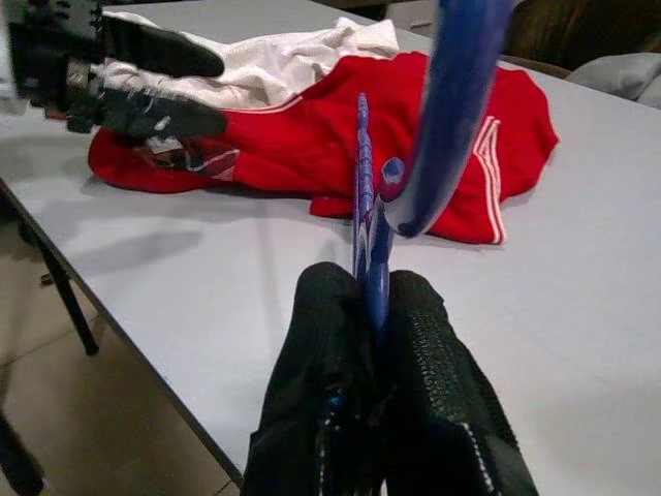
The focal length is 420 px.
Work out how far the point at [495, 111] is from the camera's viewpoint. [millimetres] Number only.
375
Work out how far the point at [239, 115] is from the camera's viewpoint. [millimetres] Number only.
307
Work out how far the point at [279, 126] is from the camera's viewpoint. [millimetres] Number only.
303
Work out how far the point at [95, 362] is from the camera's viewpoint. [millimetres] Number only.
928
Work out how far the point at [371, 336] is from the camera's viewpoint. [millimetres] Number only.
74
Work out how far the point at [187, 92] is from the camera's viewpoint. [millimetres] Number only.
377
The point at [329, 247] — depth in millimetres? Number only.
270
